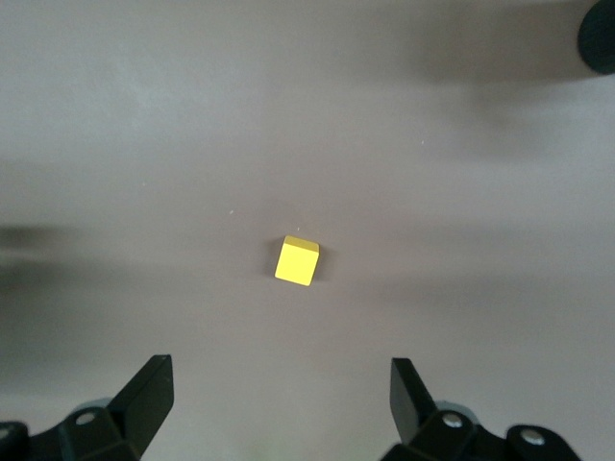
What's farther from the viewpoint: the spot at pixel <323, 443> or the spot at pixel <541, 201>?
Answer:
spot at pixel <323, 443>
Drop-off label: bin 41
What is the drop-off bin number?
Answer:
Bin 41
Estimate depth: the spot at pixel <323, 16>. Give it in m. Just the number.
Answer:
0.478
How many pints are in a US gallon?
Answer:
There are 8 US pints in a US gallon.
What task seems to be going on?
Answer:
Picking up a small object
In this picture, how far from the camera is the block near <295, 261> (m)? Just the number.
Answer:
0.503
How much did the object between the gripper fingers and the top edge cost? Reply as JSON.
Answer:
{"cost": null, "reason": "can't tell from a photo"}
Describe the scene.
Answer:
A small yellow block sits on a plain grey surface. Two black gripper fingers reach in from the bottom corners, and part of a dark rounded object shows at the top right. Soft shadows fall across the surface.
